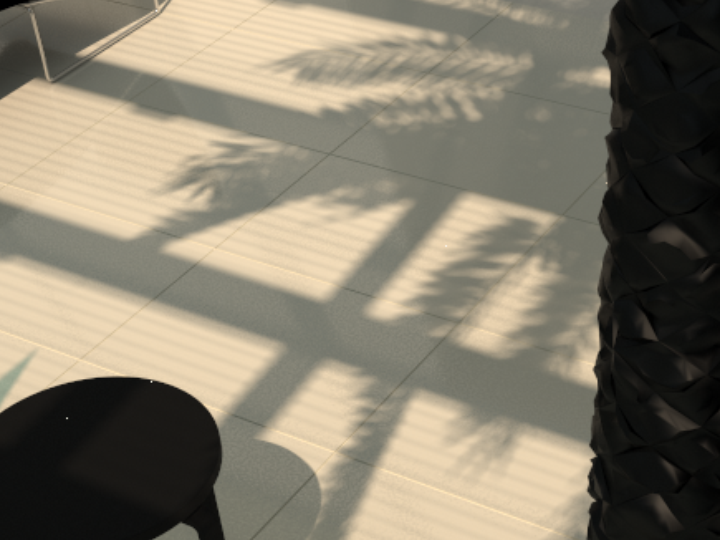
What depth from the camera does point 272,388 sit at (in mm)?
5162

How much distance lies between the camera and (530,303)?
5.45 metres

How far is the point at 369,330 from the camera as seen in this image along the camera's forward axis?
540cm

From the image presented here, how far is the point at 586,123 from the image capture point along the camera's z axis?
21.5 feet

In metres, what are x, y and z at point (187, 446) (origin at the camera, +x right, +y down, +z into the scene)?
(-0.44, 0.45, 3.72)

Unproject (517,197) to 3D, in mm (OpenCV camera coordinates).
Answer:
(646, -286, 6080)

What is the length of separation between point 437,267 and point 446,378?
699 millimetres

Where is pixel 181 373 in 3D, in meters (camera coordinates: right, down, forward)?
(-0.65, 0.37, 5.28)

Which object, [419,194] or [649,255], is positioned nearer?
[649,255]

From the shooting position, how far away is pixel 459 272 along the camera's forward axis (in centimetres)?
567

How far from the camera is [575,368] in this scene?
16.7 feet

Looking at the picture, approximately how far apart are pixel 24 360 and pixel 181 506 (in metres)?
2.08

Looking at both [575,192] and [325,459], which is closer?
[325,459]

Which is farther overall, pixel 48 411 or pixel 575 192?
pixel 575 192

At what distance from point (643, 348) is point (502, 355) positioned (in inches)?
130

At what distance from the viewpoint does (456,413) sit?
4.95m

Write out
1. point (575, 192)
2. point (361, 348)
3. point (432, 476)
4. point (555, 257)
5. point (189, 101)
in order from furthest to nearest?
point (189, 101) > point (575, 192) > point (555, 257) > point (361, 348) > point (432, 476)

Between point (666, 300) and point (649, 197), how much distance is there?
0.13 meters

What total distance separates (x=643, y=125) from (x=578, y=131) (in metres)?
4.79

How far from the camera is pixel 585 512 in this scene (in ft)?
14.7

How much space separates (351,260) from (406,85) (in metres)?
1.45

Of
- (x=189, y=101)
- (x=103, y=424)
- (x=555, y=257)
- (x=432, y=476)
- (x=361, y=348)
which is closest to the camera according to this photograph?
(x=103, y=424)

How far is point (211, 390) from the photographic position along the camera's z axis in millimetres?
5186
